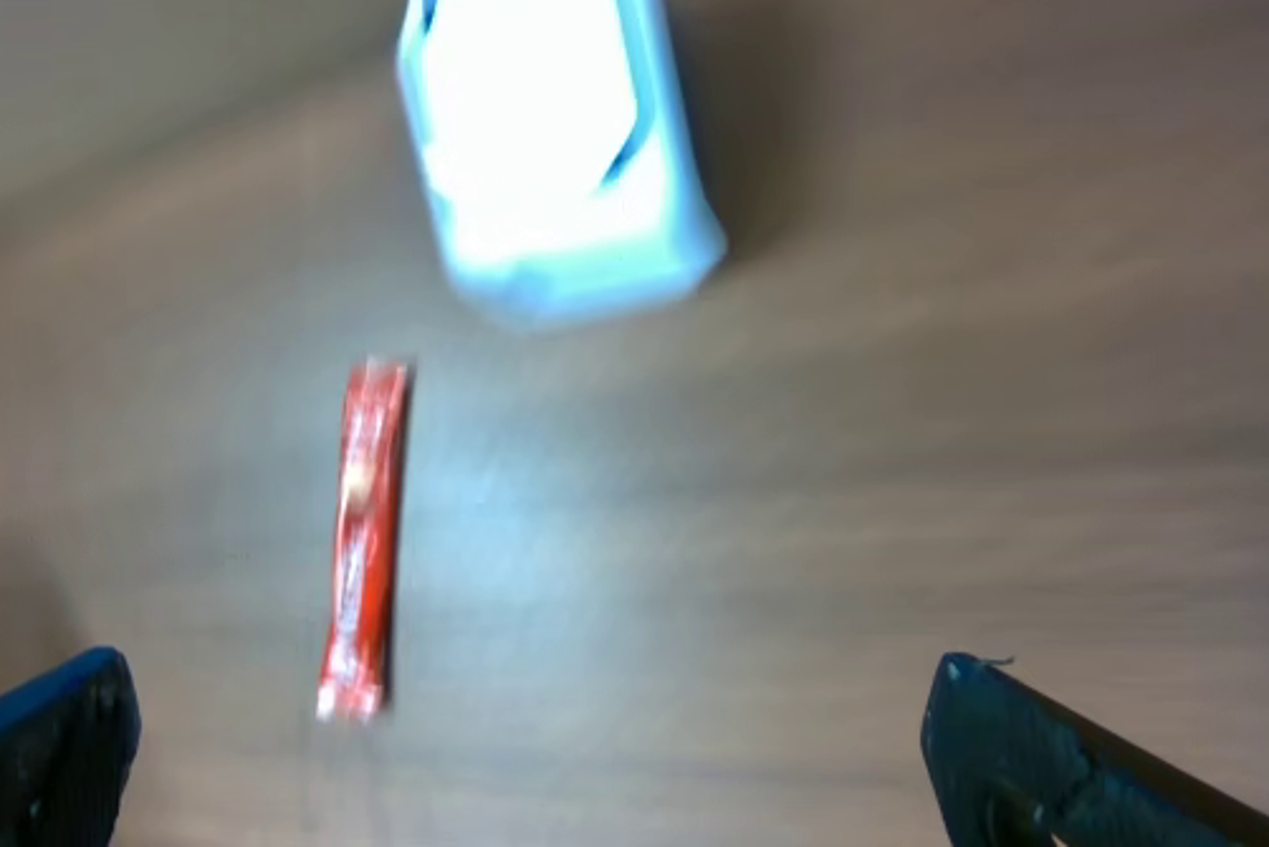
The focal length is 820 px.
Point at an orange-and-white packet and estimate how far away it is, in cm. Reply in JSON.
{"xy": [377, 380], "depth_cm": 39.6}
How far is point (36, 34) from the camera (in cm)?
38.3
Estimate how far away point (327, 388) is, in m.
0.412
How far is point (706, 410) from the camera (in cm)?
31.9
